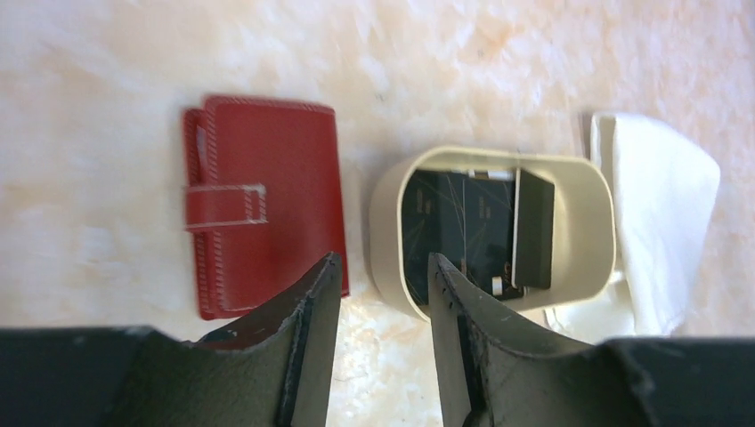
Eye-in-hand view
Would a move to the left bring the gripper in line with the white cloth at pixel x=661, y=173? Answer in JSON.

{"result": false}

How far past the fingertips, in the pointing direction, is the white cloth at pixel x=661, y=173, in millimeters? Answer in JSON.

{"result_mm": 176}

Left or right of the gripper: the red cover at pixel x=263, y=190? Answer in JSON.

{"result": "left"}

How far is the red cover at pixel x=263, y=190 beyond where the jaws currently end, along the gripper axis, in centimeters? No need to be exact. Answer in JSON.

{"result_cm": 5}

